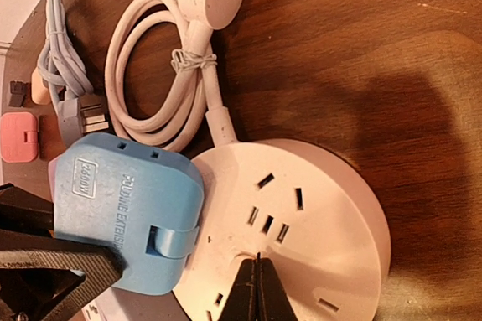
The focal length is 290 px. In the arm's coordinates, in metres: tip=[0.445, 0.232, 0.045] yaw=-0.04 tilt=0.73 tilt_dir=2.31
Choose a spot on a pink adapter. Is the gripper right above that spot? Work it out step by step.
Pink adapter: at (18, 137)
Spot straight below the gripper: (294, 244)
Gap right in the picture ≈ -0.353 m
Gap up in the picture ≈ 0.053 m
Picture right, in the arm's axes = (cos(yaw), sin(yaw)) = (cos(-0.04), sin(-0.04)) = (0.999, -0.040)
Picture up, in the arm's axes = (-sin(yaw), cos(yaw)) = (0.040, 0.999)
Move = gap right × picture right + gap up × picture up = -0.353 × (0.999, -0.040) + 0.053 × (0.040, 0.999) = (-0.351, 0.067) m
Goal = tip + move = (0.445, 0.232) + (-0.351, 0.067) = (0.094, 0.299) m
Length of the move = √((-0.351)² + 0.067²) = 0.357 m
Lined up (within 0.02 m)? 0.357 ≥ 0.02, so no
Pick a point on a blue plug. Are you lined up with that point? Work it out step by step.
Blue plug: at (126, 209)
Spot straight below the gripper: (294, 244)
Gap right in the picture ≈ -0.037 m
Gap up in the picture ≈ 0.023 m
Picture right, in the arm's axes = (cos(yaw), sin(yaw)) = (cos(-0.04), sin(-0.04)) = (0.999, -0.040)
Picture up, in the arm's axes = (-sin(yaw), cos(yaw)) = (0.040, 0.999)
Move = gap right × picture right + gap up × picture up = -0.037 × (0.999, -0.040) + 0.023 × (0.040, 0.999) = (-0.036, 0.024) m
Goal = tip + move = (0.445, 0.232) + (-0.036, 0.024) = (0.409, 0.256) m
Length of the move = √((-0.036)² + 0.024²) = 0.043 m
Lined up (within 0.02 m)? 0.043 ≥ 0.02, so no
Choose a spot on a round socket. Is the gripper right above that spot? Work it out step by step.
Round socket: at (314, 214)
Spot straight below the gripper: (294, 244)
Gap right in the picture ≈ 0.020 m
Gap up in the picture ≈ 0.023 m
Picture right, in the arm's axes = (cos(yaw), sin(yaw)) = (cos(-0.04), sin(-0.04)) = (0.999, -0.040)
Picture up, in the arm's axes = (-sin(yaw), cos(yaw)) = (0.040, 0.999)
Move = gap right × picture right + gap up × picture up = 0.020 × (0.999, -0.040) + 0.023 × (0.040, 0.999) = (0.021, 0.022) m
Goal = tip + move = (0.445, 0.232) + (0.021, 0.022) = (0.466, 0.254) m
Length of the move = √(0.021² + 0.022²) = 0.030 m
Lined up (within 0.02 m)? 0.030 ≥ 0.02, so no
